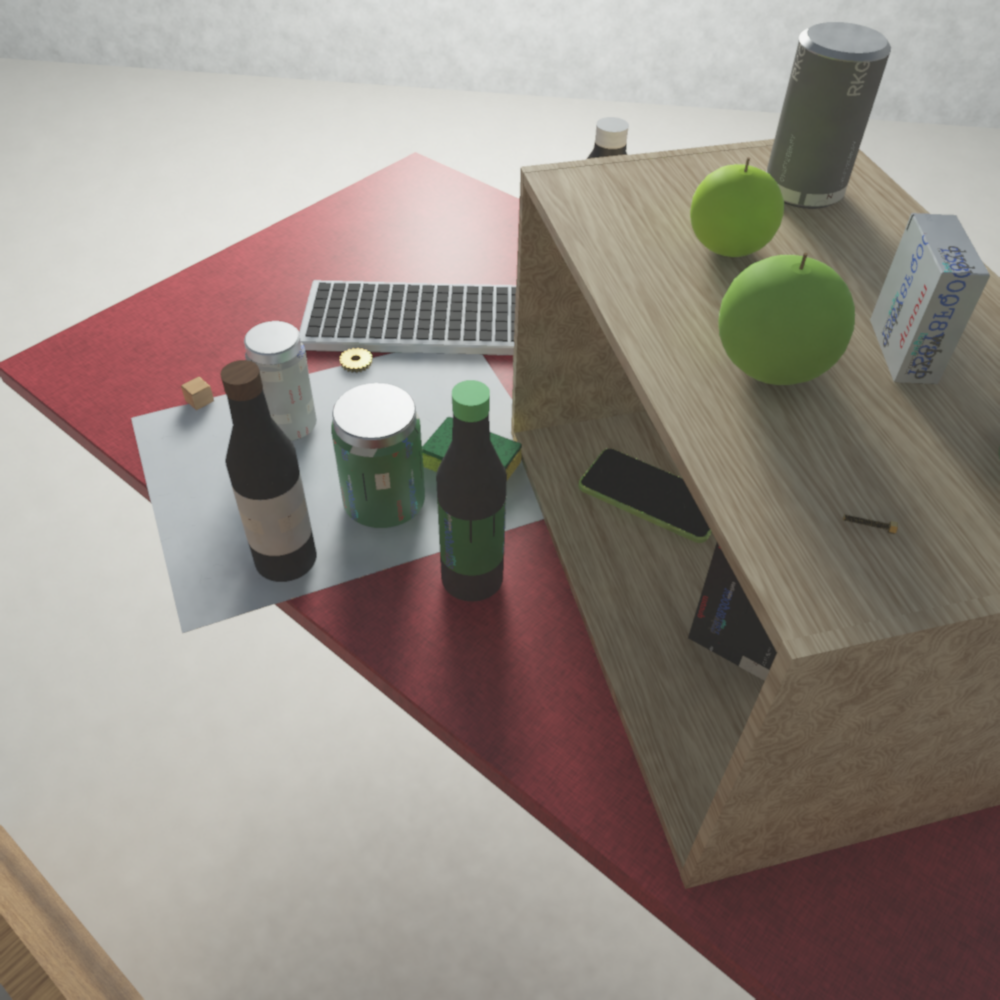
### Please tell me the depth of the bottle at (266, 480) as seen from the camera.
76.1 cm

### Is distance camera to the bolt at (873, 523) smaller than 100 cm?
yes

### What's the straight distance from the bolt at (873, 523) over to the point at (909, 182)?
296.7 cm

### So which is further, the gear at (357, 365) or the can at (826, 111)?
the gear

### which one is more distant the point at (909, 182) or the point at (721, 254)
the point at (909, 182)

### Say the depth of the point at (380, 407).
84.4 cm

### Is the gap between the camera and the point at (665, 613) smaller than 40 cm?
no

